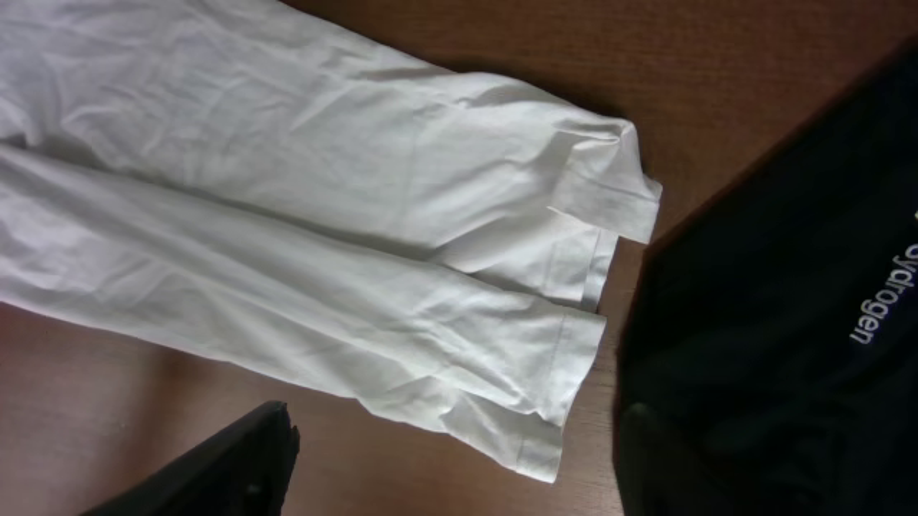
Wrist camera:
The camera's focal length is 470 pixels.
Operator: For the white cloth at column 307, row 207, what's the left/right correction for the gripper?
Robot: Left by 10.4 cm.
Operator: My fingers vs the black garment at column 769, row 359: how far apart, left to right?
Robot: Right by 18.6 cm.
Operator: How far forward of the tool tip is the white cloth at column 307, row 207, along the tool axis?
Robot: 23.7 cm.
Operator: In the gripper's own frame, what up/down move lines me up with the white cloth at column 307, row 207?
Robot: Down by 3.2 cm.
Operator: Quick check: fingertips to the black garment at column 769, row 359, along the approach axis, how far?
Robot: 15.4 cm.
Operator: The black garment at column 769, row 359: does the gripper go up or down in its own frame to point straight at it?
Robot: Down.
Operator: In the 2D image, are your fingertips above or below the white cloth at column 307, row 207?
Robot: Below.
